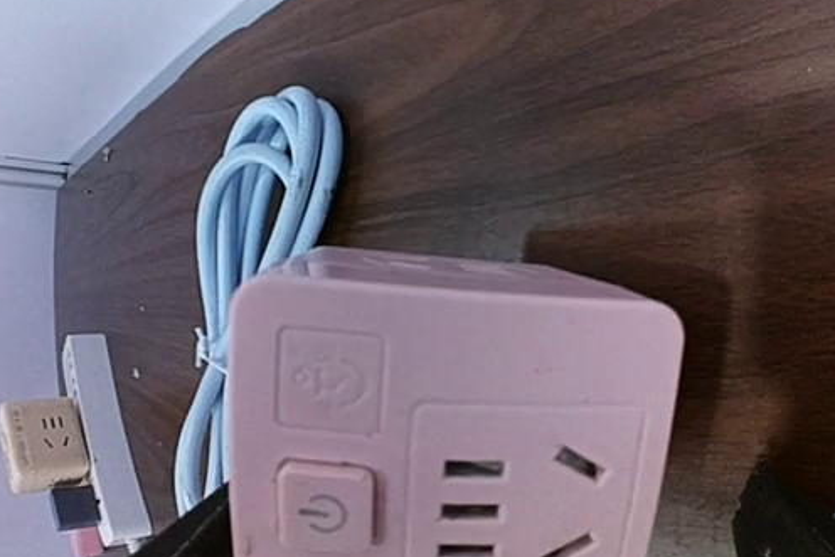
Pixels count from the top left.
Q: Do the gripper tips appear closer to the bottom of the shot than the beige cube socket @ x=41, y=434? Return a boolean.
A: True.
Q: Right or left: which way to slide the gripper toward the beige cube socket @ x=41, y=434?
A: That's left.
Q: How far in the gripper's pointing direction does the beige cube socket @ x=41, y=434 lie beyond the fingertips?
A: About 13.4 cm, forward only.
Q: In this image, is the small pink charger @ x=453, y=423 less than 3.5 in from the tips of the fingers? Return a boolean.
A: True
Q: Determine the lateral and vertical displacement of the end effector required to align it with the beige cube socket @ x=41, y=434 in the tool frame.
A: It's 30.7 cm left and 16.2 cm down.
